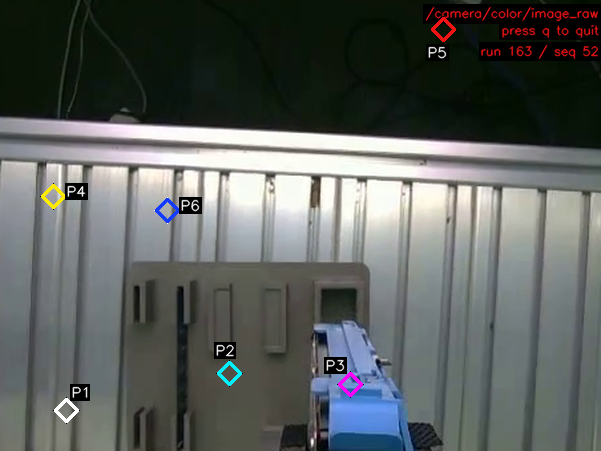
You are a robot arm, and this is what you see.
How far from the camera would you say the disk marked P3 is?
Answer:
134 mm
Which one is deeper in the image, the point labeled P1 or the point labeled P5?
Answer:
the point labeled P5
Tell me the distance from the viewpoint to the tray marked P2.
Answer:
448 mm
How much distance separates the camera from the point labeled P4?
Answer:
464 mm
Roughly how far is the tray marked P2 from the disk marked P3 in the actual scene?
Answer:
333 mm
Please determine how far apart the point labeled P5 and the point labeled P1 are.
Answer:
1185 mm
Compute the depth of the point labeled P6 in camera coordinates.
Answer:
463 mm
